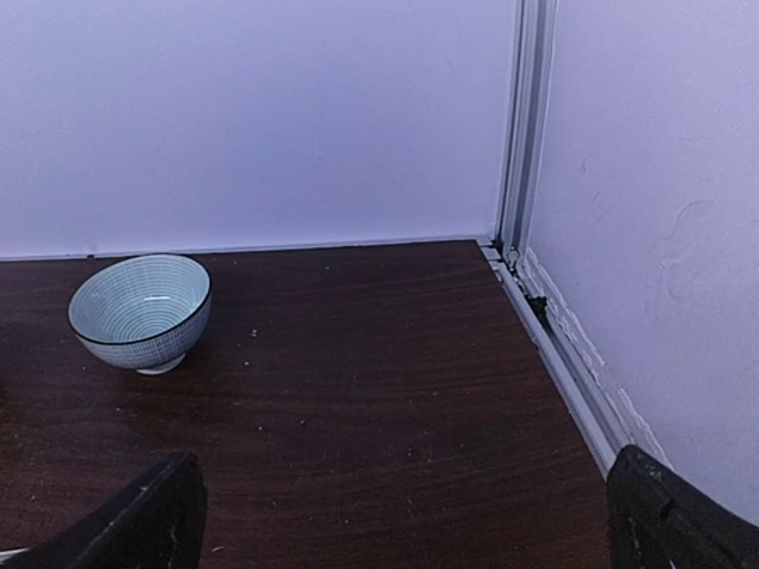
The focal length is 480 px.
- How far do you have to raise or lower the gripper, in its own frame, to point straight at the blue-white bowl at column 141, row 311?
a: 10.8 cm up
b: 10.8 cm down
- b
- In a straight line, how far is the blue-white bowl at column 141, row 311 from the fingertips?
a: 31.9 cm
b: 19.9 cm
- a
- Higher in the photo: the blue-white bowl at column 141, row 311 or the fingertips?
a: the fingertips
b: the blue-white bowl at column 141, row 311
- b
